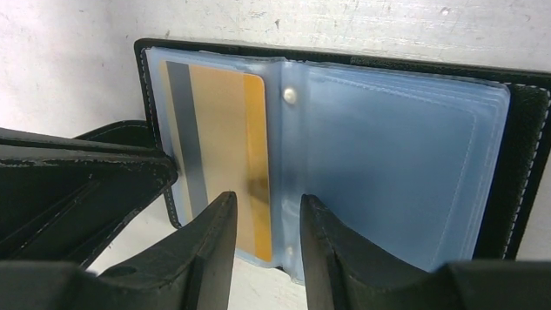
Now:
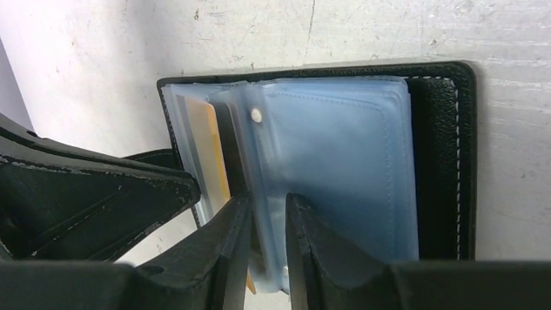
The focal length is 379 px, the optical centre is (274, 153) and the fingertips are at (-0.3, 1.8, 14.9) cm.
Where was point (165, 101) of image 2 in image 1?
[148, 65]
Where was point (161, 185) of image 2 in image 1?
[137, 167]
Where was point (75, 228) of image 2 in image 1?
[45, 230]
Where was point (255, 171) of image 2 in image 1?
[277, 158]
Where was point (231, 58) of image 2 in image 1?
[245, 15]
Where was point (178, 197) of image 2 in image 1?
[156, 179]
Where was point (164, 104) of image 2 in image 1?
[142, 69]
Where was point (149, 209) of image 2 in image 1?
[125, 197]
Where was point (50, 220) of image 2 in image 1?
[9, 224]
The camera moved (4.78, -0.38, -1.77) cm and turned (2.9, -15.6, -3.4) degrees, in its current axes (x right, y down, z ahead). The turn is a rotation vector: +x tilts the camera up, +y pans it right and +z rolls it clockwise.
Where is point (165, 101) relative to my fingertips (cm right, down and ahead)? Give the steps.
In image 1: (148, 65)
Lens distortion: small
Corrected for the turn = (148, 65) rotated by (-2.9, 15.6, 3.4) degrees = (261, 85)
Disparity in x = 261 - 165 = 96 px
Pixels from centre = 261 - 274 = -13 px
Depth = (focal length * move right - pixels from centre * move ahead) / disparity = (379 * 4.78 - (-13) * (-1.77)) / 96 = (1811.62 - 23.01) / 96 = 1788.61 / 96 = 18.6 cm
Right of the camera = (x - centre x) * depth / focal length = (165 - 274) * 18.6 / 379 = -5.3 cm
Down from the camera = (y - centre y) * depth / focal length = (101 - 153) * 18.6 / 379 = -2.6 cm
From the fingertips = (right, down, depth) - fingertips = (-5.3, -2.6, 18.6) - (-0.3, 1.8, 14.9) = (-5.0, -4.4, 3.7) cm
Between the fingers? no
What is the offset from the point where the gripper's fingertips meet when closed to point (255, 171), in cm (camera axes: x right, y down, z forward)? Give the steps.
In image 1: (277, 158)
Lens distortion: small
Corrected for the turn = (277, 158) rotated by (-2.9, 15.6, 3.4) degrees = (382, 181)
Disparity in x = 382 - 255 = 127 px
Pixels from centre = 382 - 274 = 108 px
Depth = (focal length * move right - pixels from centre * move ahead) / disparity = (379 * 4.78 - 108 * (-1.77)) / 127 = (1811.62 - (-191.16)) / 127 = 2002.78 / 127 = 15.8 cm
Right of the camera = (x - centre x) * depth / focal length = (255 - 274) * 15.8 / 379 = -0.8 cm
Down from the camera = (y - centre y) * depth / focal length = (171 - 153) * 15.8 / 379 = 0.8 cm
From the fingertips = (right, down, depth) - fingertips = (-0.8, 0.8, 15.8) - (-0.3, 1.8, 14.9) = (-0.5, -1.0, 0.9) cm
Between the fingers? maybe
